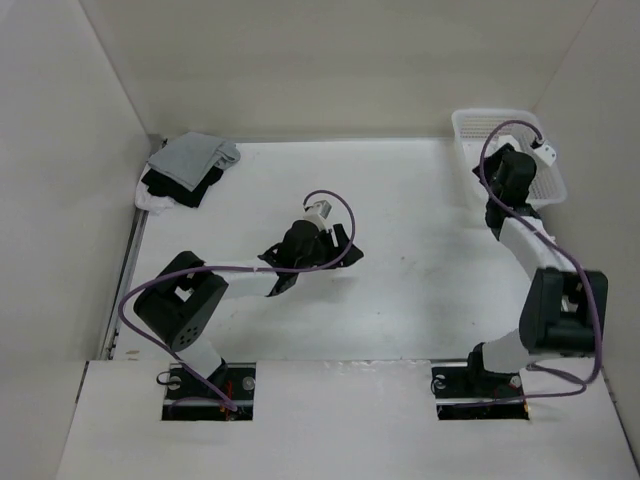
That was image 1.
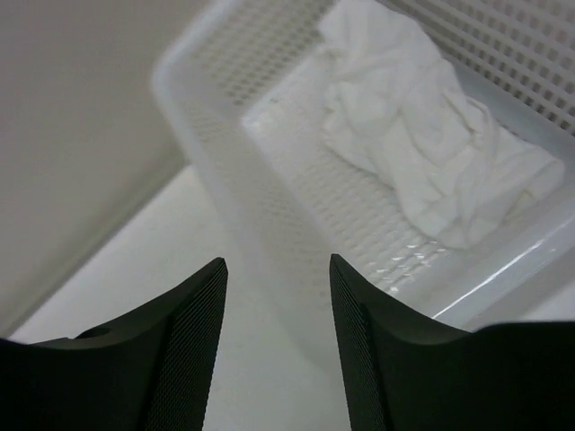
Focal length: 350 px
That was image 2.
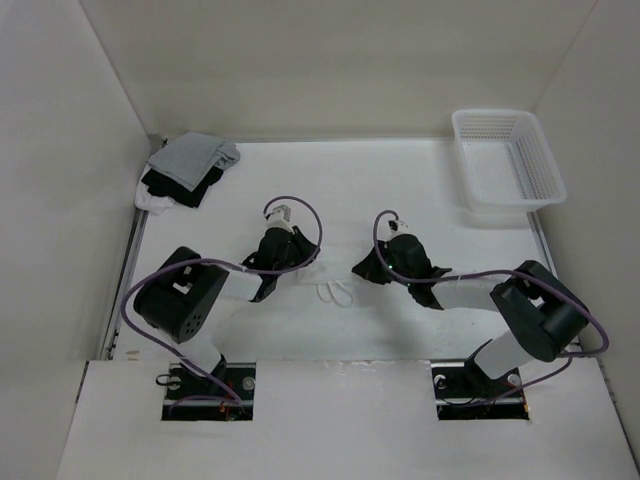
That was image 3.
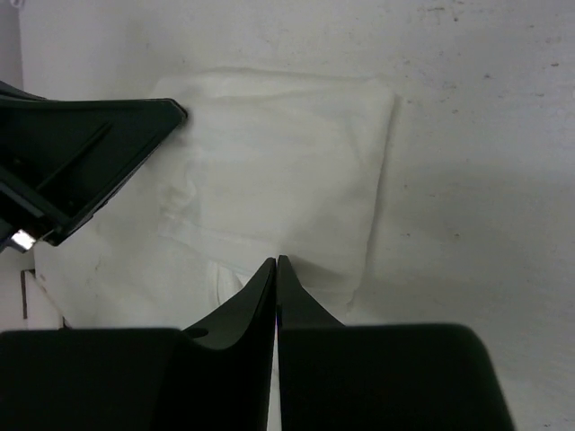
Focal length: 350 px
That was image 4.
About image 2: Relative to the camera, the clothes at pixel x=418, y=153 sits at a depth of 32.6 cm.
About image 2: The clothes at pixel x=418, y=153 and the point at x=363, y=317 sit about 27.5 cm from each other.
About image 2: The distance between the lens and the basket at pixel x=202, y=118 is 35.5 cm.
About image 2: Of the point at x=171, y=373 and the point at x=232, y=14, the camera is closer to the point at x=171, y=373.
